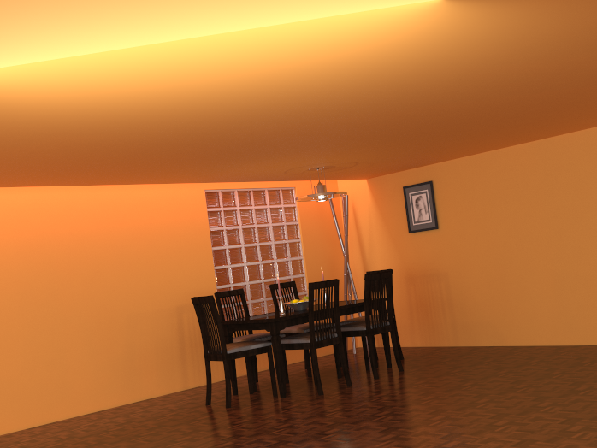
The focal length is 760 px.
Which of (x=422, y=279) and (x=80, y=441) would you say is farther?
(x=422, y=279)

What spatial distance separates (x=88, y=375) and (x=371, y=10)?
14.5ft

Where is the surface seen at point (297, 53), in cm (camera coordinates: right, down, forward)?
(0, -63, 284)

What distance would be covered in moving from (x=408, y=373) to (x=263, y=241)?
2147 mm

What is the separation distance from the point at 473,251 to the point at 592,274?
1.16m

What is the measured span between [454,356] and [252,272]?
205 cm

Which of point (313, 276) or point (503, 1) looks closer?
point (503, 1)

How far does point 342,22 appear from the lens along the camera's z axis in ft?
8.31

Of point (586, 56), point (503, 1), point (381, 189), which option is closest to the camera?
point (503, 1)

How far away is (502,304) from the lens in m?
6.53

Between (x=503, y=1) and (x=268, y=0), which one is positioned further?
(x=503, y=1)

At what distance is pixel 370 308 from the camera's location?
229 inches

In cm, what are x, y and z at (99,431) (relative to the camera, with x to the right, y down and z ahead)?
(-133, 139, 514)

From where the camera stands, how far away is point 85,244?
6.11 metres

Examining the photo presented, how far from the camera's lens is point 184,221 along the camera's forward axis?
6.73 metres

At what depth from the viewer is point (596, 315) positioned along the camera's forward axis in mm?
5869

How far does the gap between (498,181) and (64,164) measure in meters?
3.62

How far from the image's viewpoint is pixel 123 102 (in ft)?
10.8

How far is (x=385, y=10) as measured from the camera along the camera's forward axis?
8.06 feet

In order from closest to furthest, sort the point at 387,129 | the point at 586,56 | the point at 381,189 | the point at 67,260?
the point at 586,56, the point at 387,129, the point at 67,260, the point at 381,189

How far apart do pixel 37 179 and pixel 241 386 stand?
2.33 meters

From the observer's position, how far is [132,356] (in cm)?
625

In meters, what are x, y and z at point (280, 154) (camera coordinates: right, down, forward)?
(-0.12, -0.48, 5.30)
